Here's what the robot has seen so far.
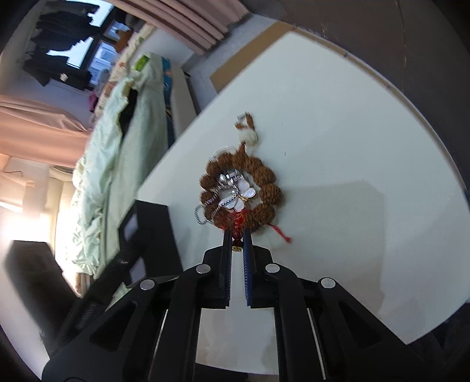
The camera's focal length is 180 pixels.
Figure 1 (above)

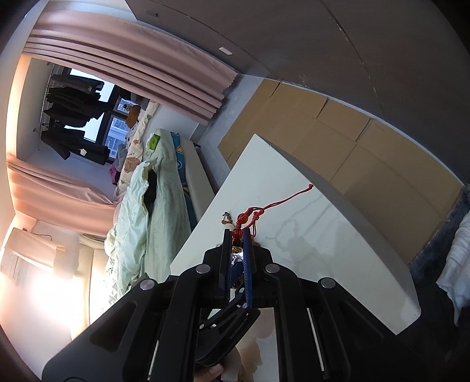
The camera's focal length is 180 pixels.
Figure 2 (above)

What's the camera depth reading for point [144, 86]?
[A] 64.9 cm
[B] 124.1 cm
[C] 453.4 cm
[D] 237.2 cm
B
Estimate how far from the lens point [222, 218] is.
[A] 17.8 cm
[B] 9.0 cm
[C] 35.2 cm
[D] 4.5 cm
C
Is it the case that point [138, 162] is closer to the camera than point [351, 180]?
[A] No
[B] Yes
A
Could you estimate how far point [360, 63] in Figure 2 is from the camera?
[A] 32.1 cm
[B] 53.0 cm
A
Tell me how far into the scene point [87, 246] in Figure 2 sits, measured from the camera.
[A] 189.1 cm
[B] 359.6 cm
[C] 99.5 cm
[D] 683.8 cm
A
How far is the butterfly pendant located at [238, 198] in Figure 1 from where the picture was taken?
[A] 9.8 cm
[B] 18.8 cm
B
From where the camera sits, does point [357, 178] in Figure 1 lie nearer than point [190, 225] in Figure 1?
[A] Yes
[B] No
A
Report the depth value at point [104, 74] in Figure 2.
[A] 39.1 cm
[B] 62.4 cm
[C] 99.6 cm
C
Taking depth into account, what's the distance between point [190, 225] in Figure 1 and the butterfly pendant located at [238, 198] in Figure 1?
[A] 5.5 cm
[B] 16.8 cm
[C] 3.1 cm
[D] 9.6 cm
D
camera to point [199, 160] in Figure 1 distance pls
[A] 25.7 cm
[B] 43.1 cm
A
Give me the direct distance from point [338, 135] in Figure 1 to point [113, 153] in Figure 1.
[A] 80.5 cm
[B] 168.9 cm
A
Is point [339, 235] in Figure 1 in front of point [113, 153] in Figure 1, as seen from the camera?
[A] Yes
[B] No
A
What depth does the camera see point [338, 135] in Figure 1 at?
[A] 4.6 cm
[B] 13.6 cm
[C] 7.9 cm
B
